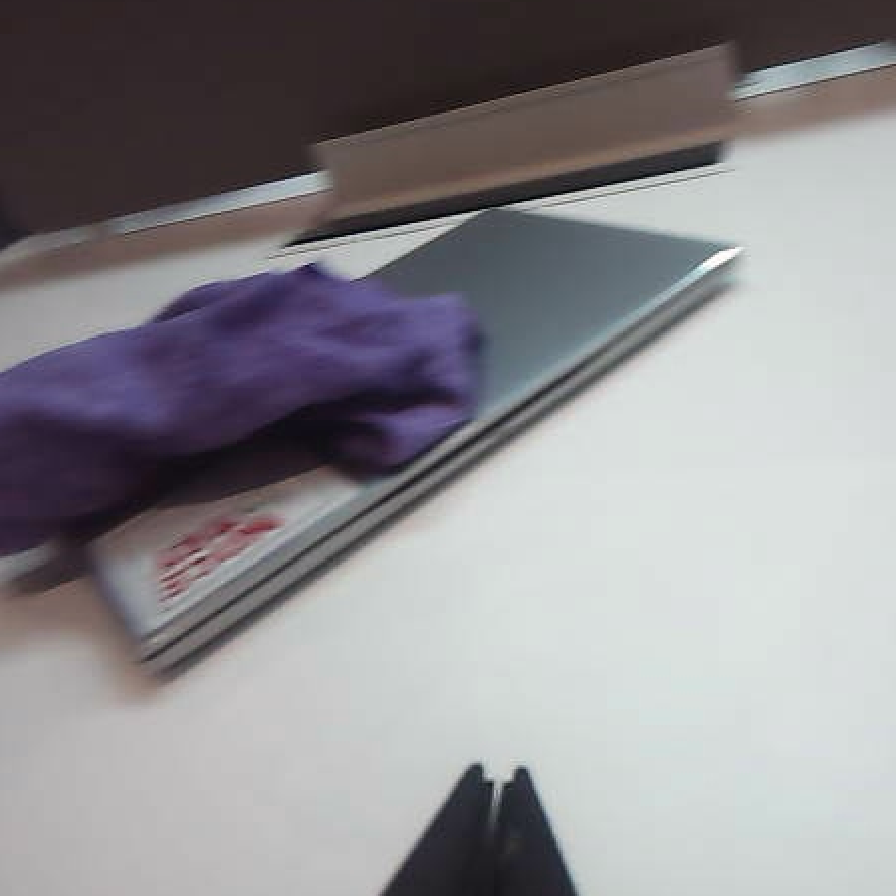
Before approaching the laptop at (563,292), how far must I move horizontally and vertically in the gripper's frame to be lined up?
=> left: 11 millimetres, then down: 101 millimetres
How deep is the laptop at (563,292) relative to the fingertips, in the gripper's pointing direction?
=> 396 millimetres
